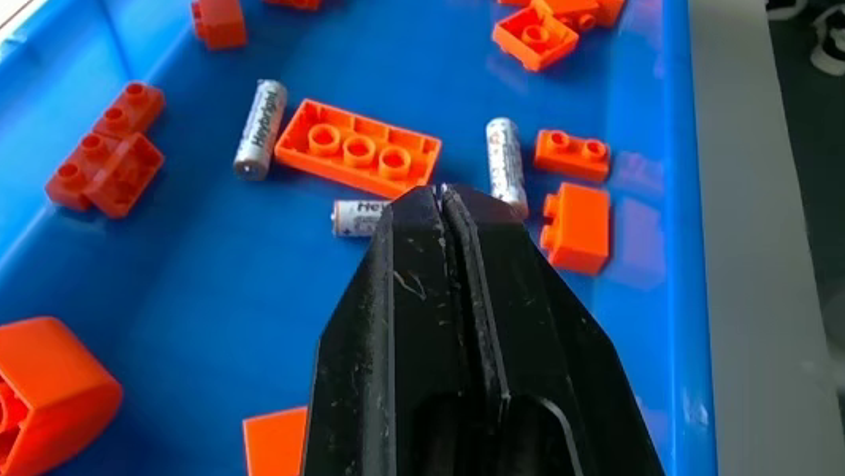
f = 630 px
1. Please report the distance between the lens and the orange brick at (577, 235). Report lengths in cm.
22.0 centimetres
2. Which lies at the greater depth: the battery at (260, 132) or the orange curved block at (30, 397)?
The battery
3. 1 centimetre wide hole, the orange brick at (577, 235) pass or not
No
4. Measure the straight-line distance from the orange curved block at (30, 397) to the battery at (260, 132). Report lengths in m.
0.120 metres
